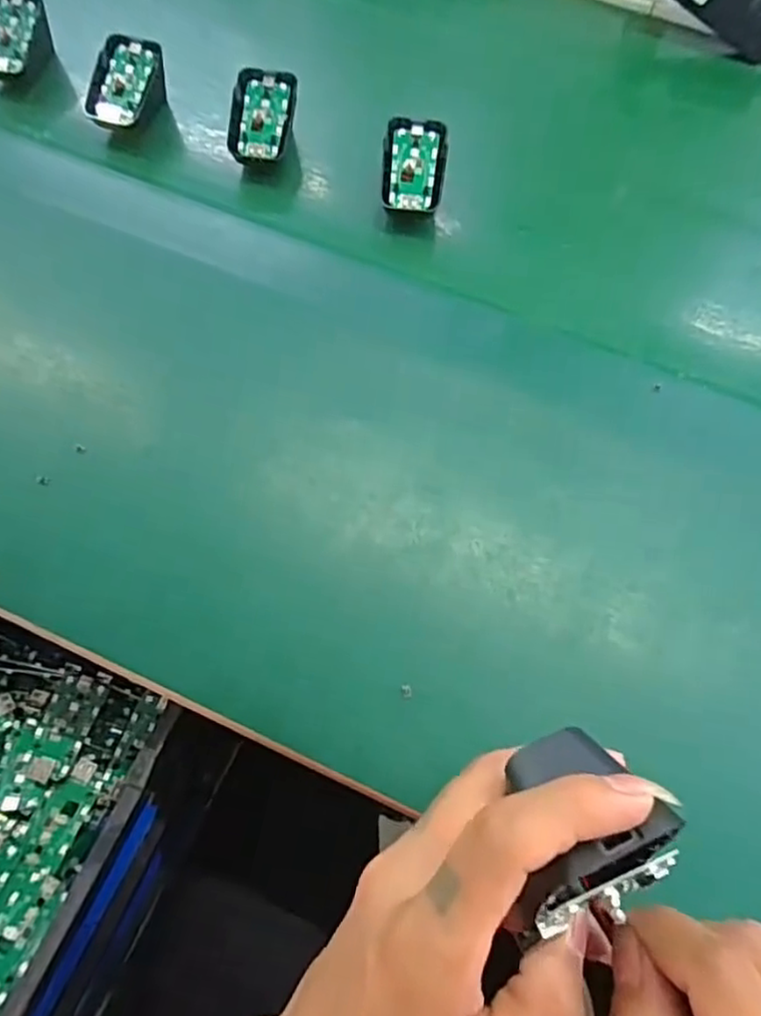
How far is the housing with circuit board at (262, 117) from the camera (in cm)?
47.3
